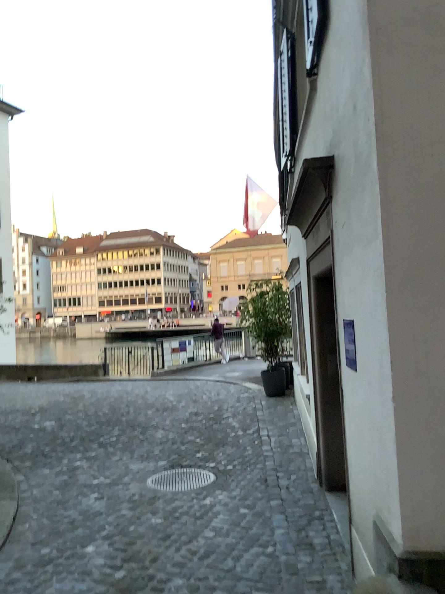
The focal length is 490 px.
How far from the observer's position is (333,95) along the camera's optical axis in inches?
113

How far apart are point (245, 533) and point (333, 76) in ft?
10.6

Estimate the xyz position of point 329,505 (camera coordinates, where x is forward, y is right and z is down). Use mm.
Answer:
(4227, 922, 1844)

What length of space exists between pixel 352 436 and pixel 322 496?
222cm

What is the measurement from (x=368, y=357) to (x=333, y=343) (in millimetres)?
2073

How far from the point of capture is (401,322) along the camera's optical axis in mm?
1978

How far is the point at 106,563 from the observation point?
3354 mm

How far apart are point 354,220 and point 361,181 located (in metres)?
0.23

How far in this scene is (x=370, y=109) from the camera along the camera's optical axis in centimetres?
202

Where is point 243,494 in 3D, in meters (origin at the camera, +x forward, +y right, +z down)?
(4.50, 0.20, 1.86)

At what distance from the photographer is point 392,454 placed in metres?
2.14

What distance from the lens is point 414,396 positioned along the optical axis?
76.6 inches

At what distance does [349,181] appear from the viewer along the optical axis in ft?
8.28

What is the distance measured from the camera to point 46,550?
353 centimetres

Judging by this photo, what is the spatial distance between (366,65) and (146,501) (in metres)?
3.82

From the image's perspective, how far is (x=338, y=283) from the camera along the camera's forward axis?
118 inches

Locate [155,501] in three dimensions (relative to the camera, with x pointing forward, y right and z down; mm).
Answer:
(4340, -583, 1852)

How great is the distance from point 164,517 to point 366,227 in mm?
3033
